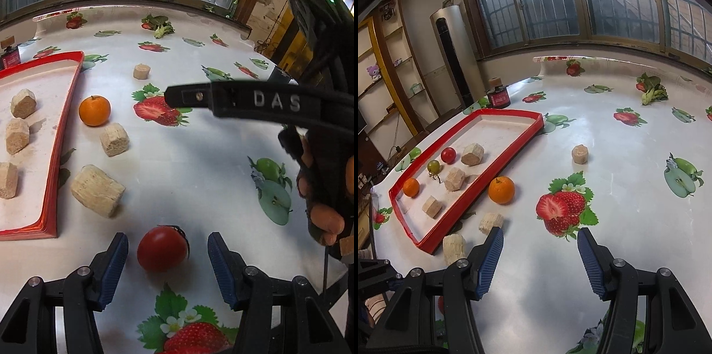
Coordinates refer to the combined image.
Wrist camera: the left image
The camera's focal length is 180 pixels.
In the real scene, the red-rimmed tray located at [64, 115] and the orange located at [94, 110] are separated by 3.2 centimetres, point to point.
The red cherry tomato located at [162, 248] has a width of 3.6 centimetres.
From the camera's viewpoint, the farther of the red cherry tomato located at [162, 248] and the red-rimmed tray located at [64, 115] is the red-rimmed tray.
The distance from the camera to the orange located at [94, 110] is 15.6 centimetres.
